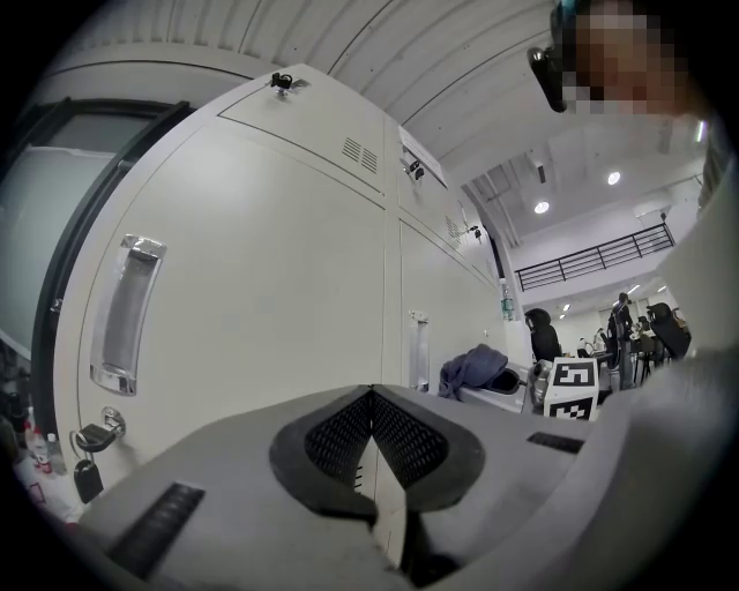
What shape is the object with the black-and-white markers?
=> Roughly a cube
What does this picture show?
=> A fisheye view past a gripper's black ridged fingers toward a pale metal cabinet with keys in its locks, with an open office space in the background.
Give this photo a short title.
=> Gripper Facing an Office Cabinet
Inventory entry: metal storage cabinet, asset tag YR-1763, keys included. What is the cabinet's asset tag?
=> The cabinet's asset tag is YR-1763.
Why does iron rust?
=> Iron rusts because it reacts with oxygen and water to form iron oxides.
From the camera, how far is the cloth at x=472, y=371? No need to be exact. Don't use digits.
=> Eight inches
